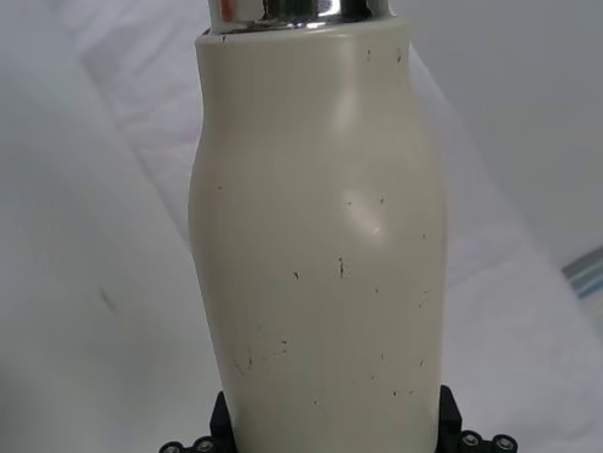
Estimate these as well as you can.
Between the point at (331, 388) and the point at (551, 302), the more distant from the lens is the point at (551, 302).
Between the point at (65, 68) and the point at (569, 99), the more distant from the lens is the point at (569, 99).
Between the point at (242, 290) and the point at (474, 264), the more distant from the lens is the point at (474, 264).
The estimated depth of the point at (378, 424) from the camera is 5.1 in.
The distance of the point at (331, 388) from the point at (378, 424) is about 0.8 in.
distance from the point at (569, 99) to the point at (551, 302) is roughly 12.2 in
